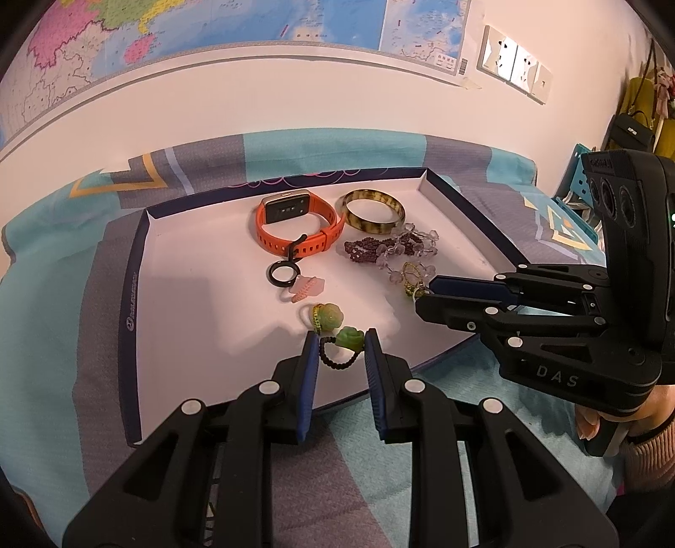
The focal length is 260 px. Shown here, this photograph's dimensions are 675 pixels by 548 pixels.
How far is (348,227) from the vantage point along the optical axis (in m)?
0.225

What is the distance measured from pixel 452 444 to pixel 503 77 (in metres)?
0.512

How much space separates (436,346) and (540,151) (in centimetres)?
63.9

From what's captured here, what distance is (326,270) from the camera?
18.8 centimetres

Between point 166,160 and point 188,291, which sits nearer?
point 188,291

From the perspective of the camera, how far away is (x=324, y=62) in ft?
0.738

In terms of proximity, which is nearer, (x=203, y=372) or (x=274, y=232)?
(x=203, y=372)

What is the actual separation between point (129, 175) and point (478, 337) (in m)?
0.368

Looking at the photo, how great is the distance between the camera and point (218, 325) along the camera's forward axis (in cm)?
14.6

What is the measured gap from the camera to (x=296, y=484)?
0.094 m

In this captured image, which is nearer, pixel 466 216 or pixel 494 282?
pixel 494 282

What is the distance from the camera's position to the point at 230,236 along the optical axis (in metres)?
0.198

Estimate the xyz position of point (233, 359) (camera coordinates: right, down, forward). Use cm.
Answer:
(-6.1, 5.0, 13.4)

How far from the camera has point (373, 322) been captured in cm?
16.4

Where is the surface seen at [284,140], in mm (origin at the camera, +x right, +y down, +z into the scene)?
(-63, -152, 268)

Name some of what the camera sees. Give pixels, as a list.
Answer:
- black ring (282, 273)
- green ring (345, 347)
- amber bangle (371, 210)

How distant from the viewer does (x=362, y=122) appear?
0.299 m

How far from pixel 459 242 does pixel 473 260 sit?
0.025 m
